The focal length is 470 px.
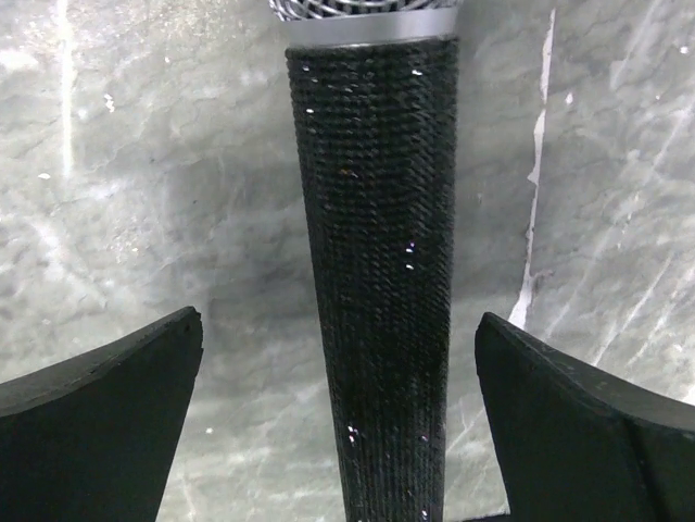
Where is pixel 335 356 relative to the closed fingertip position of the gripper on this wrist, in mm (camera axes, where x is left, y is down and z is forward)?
(0, 7, -22)

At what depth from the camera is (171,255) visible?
14.9cm

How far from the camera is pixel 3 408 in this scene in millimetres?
72

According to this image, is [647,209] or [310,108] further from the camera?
[647,209]

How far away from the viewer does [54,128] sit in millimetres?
130

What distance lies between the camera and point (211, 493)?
19.8 centimetres

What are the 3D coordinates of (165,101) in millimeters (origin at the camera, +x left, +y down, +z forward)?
(50, -44, 130)

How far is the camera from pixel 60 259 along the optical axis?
0.480 ft

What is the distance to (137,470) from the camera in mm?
106

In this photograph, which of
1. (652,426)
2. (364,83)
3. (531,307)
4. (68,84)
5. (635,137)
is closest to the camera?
(652,426)

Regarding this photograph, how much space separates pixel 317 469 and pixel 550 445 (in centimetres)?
13.0

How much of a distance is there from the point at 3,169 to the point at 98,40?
46 millimetres

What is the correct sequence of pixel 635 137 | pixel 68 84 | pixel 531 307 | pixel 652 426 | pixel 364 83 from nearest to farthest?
pixel 652 426 < pixel 364 83 < pixel 68 84 < pixel 635 137 < pixel 531 307

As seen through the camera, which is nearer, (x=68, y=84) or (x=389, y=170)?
(x=389, y=170)

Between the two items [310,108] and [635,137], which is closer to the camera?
[310,108]

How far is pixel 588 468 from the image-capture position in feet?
0.250

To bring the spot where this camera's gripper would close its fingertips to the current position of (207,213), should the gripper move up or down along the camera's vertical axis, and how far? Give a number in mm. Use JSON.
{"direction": "up", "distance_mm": 33}

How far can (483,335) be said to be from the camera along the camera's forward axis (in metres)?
0.138

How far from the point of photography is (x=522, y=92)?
5.45 inches

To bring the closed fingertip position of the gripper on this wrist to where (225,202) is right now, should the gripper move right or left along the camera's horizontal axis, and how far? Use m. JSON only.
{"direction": "left", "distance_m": 0.034}

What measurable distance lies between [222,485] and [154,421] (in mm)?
99

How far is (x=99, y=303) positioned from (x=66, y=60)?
0.242 feet

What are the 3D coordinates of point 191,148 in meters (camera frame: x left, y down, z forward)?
(0.045, -0.032, 0.136)

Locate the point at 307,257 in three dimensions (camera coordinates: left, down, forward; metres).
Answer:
(0.013, -0.001, 0.155)

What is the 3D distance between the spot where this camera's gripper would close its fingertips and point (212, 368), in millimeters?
54

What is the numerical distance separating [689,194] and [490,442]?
0.409ft
